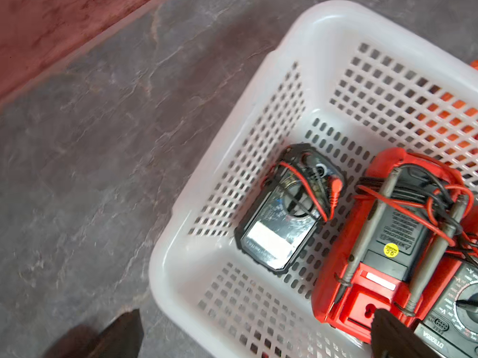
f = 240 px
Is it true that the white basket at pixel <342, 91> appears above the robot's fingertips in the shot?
Yes.
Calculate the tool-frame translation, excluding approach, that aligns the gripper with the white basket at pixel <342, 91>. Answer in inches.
It's 3.5 in right and 2.4 in up.
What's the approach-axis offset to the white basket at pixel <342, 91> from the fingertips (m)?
0.193 m more.
